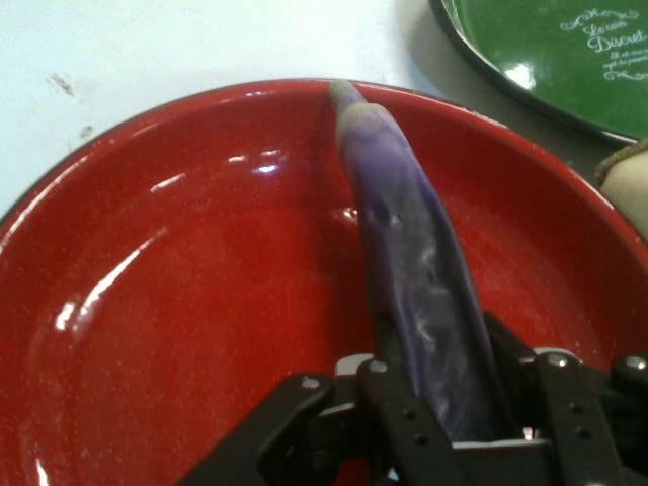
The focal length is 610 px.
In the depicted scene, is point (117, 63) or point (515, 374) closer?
point (515, 374)

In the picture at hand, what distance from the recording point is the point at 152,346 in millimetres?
223

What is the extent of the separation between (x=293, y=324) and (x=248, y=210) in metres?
0.056

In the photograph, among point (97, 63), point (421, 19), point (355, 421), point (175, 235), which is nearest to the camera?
point (355, 421)

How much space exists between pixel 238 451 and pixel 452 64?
269 mm

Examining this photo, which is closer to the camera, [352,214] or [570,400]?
[570,400]

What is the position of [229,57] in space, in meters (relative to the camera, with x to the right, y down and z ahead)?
(-0.050, -0.096, 0.320)

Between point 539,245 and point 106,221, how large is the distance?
172 millimetres

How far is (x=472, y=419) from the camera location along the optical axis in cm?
15.6

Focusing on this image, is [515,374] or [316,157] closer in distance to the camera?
[515,374]

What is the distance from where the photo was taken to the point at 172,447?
20.4 centimetres

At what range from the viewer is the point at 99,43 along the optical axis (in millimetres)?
318

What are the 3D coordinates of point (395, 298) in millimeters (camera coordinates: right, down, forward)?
(20, 16, 173)

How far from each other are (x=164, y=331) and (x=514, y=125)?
194 mm

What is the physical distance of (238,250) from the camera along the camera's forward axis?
249 millimetres

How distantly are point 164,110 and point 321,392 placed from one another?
0.159 m

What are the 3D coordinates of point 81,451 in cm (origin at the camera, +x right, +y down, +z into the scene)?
(-7.9, 6.8, 20.1)

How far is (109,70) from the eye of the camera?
30.7 cm

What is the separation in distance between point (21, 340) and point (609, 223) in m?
0.214

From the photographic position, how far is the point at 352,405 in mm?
136

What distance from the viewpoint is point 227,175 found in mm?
263

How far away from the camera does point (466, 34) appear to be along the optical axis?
0.330 metres

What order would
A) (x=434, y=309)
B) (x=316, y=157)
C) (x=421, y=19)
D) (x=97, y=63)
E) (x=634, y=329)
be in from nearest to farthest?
(x=434, y=309) → (x=634, y=329) → (x=316, y=157) → (x=97, y=63) → (x=421, y=19)
